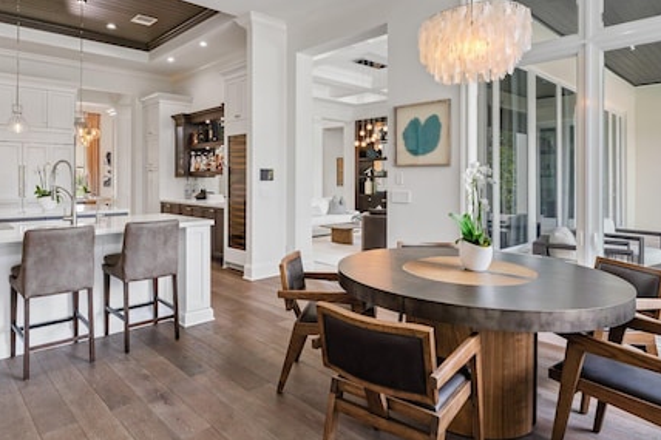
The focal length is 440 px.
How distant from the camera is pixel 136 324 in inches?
129

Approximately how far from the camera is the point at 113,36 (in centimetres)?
656

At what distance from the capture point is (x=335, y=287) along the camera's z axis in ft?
17.6

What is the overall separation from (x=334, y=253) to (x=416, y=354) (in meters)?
6.07

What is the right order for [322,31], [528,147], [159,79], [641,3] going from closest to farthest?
[641,3] → [528,147] → [322,31] → [159,79]

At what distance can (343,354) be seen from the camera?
1766mm

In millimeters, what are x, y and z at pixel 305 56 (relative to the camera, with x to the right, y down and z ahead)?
(-345, -2132, 5547)

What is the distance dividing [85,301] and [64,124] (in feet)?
14.0

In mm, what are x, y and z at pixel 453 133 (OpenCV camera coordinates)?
(1111, -810, 4118)

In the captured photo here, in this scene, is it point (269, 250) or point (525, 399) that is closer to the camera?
point (525, 399)

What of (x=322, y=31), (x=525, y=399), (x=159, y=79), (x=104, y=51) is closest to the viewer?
(x=525, y=399)

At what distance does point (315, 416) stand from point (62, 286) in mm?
1869

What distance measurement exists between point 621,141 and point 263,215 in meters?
3.76

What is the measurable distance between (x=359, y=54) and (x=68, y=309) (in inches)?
236

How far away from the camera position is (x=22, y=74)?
631 cm

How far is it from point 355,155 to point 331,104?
157cm

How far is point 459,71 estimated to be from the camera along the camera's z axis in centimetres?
276

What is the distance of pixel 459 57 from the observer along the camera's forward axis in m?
2.66

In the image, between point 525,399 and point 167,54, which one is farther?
point 167,54

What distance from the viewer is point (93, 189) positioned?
10.9m

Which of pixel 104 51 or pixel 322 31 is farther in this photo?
pixel 104 51

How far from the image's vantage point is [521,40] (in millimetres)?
2652

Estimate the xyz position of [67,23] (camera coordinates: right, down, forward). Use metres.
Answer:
(-3.88, -2.88, 5.95)
